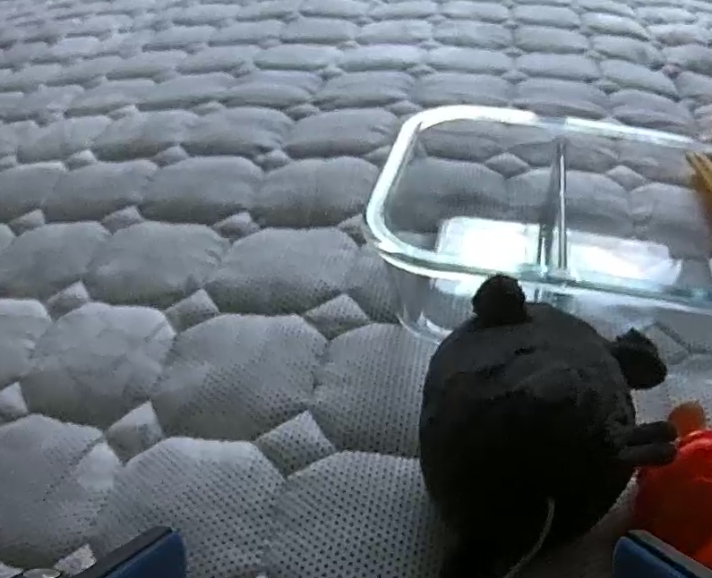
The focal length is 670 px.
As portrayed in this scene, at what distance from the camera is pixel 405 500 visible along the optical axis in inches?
8.92

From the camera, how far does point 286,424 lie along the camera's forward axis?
256 mm

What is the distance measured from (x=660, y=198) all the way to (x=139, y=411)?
0.303 m

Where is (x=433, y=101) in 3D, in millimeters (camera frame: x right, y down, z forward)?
(53, -135, 465)

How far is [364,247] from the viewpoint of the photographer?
34.1cm

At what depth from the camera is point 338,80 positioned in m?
0.506

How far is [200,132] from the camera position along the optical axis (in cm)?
45.0

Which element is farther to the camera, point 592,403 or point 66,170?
point 66,170

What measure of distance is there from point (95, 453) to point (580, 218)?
10.60 inches

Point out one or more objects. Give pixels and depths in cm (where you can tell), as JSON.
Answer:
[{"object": "black plush toy", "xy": [531, 427], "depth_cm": 17.7}, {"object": "divided glass container", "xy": [585, 228]}]

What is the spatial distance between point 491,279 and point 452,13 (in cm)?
49.5

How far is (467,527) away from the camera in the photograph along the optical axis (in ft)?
0.623

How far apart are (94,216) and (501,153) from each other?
9.89 inches

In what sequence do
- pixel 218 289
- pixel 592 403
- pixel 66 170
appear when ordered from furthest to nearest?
1. pixel 66 170
2. pixel 218 289
3. pixel 592 403

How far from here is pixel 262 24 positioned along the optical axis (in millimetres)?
630

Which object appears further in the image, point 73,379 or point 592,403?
point 73,379

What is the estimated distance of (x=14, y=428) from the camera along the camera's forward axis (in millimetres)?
261

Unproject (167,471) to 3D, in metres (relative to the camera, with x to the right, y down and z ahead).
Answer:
(-0.073, 0.068, 0.242)
